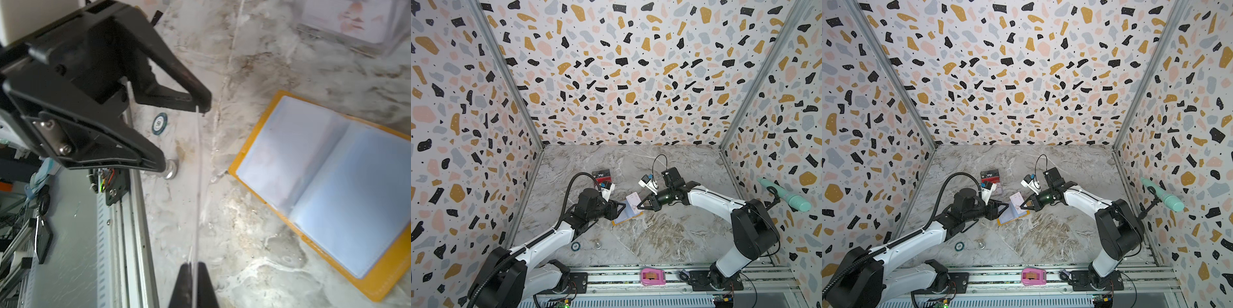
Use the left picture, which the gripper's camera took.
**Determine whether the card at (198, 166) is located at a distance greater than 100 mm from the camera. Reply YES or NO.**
YES.

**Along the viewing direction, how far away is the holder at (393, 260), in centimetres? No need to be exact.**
15 cm.

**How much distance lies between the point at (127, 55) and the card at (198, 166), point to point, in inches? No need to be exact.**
7 in.

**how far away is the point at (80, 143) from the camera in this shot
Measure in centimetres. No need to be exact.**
13 cm.

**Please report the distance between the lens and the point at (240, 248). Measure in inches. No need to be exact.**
9 in.

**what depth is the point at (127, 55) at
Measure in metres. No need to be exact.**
0.15 m.

